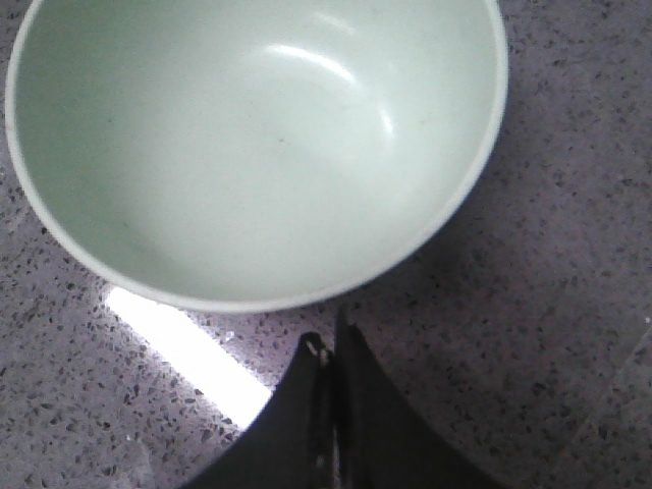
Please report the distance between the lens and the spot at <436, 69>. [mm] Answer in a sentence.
The camera is 155 mm from the spot at <436, 69>.

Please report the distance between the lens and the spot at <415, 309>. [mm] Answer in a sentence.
The camera is 170 mm from the spot at <415, 309>.

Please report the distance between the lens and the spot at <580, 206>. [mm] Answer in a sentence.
The camera is 175 mm from the spot at <580, 206>.

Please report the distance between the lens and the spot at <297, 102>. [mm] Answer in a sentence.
The camera is 190 mm from the spot at <297, 102>.

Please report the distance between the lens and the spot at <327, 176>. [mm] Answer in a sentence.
The camera is 181 mm from the spot at <327, 176>.

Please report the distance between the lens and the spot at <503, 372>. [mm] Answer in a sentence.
The camera is 162 mm from the spot at <503, 372>.

